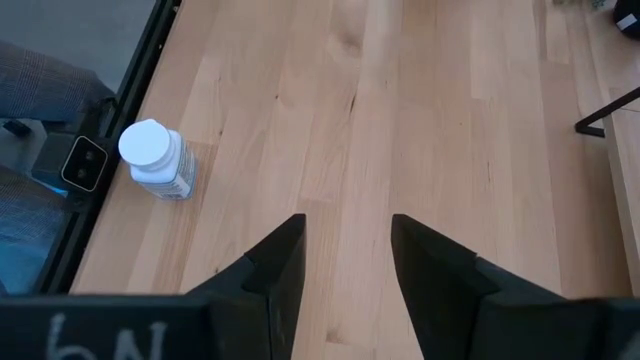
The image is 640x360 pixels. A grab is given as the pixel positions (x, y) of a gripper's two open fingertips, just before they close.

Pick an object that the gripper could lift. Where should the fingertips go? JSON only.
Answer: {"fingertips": [[121, 186], [193, 131]]}

